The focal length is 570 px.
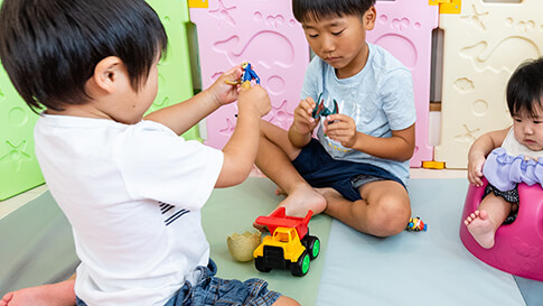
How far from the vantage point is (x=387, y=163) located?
5.29 feet

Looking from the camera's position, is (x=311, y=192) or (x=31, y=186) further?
(x=31, y=186)

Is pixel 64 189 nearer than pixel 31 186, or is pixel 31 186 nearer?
pixel 64 189

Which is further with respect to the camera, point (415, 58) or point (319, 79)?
point (415, 58)

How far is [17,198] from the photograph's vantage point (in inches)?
80.0

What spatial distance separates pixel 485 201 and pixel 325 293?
454 millimetres

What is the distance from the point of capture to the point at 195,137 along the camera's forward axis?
2347 millimetres

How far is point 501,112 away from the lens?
1970 millimetres

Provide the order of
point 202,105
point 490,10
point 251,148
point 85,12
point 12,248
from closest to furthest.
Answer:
1. point 85,12
2. point 251,148
3. point 202,105
4. point 12,248
5. point 490,10

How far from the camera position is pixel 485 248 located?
1.32 metres

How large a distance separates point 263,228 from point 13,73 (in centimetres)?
70

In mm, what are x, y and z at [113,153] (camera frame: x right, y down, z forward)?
(-225, 1, 865)

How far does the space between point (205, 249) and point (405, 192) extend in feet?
2.12

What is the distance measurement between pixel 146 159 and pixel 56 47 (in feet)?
0.64

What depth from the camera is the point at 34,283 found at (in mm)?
1406

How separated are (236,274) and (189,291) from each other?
339 millimetres

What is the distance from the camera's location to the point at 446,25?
196cm

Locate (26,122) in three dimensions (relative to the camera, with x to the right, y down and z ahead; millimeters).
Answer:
(-833, -101, 2102)

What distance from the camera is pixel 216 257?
1449 millimetres

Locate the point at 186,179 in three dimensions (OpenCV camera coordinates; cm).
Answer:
(-13, 4, 91)

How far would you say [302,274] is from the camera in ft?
4.33

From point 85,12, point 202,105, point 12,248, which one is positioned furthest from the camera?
point 12,248

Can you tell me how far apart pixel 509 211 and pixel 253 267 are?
0.64 meters
